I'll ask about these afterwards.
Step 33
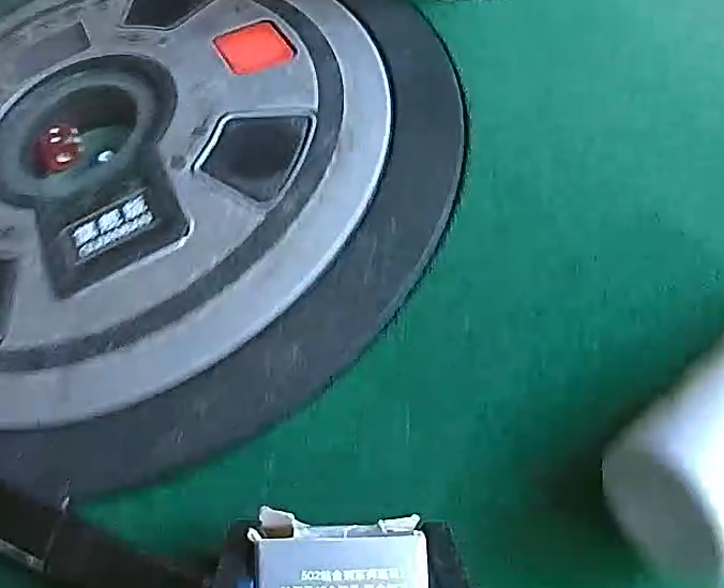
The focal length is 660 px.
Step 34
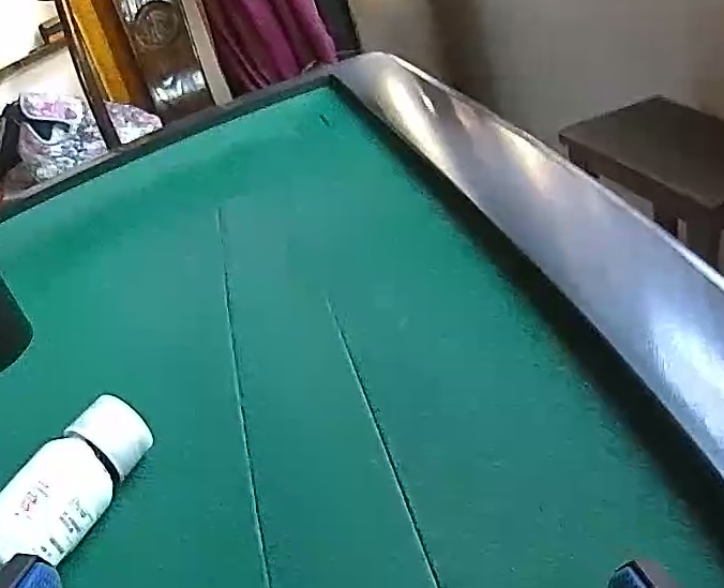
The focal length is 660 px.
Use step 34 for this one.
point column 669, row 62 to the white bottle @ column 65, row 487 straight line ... 120.6 cm.
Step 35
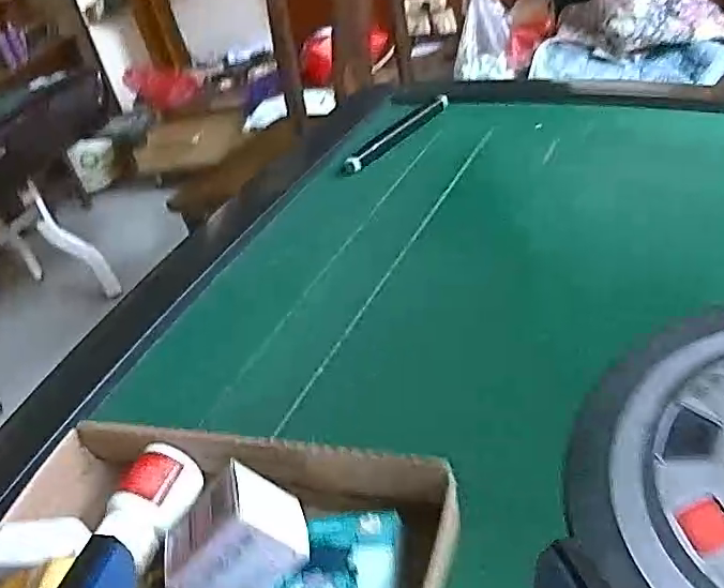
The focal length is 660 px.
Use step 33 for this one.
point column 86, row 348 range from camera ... 16.1 cm.
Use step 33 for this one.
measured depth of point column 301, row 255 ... 17.2 cm.
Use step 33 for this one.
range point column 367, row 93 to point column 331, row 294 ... 7.3 cm.
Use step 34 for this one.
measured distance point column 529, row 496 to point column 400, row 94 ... 40.1 cm.
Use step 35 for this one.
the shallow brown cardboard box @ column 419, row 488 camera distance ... 24.1 cm.
